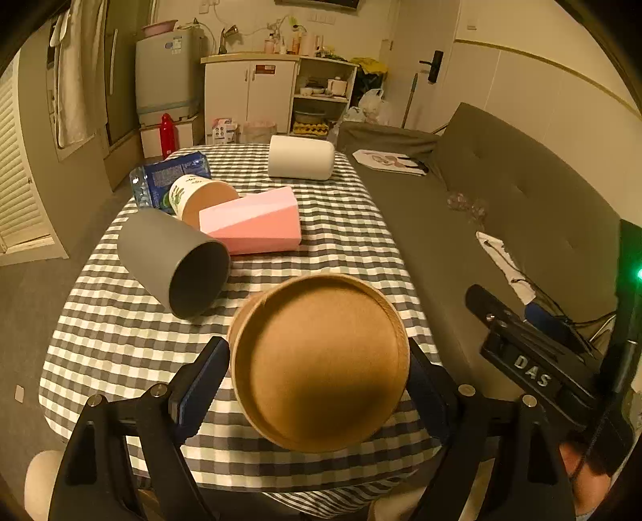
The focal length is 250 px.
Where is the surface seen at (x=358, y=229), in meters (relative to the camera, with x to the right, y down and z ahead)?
(0.061, -0.057, 0.308)

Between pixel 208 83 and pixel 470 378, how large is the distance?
7.217ft

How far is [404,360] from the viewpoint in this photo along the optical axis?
0.092 m

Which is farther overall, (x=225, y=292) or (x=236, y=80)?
(x=236, y=80)

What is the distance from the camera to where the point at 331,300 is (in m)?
0.102

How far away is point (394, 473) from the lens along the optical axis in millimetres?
128

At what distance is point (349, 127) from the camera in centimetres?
102.2

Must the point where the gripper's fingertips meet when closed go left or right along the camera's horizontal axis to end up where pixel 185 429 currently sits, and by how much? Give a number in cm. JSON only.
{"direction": "left", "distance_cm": 4.1}

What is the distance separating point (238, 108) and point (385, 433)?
208.1 centimetres

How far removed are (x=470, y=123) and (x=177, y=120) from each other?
193.4cm

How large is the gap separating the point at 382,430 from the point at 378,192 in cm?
81.1

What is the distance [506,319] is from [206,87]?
2.109 meters

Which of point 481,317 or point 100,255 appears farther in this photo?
point 100,255

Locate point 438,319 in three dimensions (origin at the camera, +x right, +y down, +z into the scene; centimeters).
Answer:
(28.9, 10.2, 50.2)

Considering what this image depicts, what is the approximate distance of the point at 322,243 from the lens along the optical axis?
27.7 centimetres

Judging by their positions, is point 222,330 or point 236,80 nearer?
point 222,330

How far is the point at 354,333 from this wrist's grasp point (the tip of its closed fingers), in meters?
0.037

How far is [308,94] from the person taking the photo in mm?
1641

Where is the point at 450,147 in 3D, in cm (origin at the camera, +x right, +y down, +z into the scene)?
(67.9, -62.2, 95.1)

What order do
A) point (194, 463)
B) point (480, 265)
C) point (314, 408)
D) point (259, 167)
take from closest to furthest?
point (314, 408) < point (194, 463) < point (259, 167) < point (480, 265)

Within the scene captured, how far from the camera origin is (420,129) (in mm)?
1329

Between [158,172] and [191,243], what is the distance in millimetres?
172

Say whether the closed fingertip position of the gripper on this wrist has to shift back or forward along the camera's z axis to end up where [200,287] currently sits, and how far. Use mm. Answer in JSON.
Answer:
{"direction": "forward", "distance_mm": 75}

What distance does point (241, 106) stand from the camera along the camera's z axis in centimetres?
154.0

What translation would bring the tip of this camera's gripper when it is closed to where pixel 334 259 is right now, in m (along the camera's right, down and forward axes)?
(0.024, -0.050, 0.130)

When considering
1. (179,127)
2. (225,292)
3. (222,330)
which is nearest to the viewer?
(222,330)

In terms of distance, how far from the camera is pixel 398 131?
105.3 centimetres
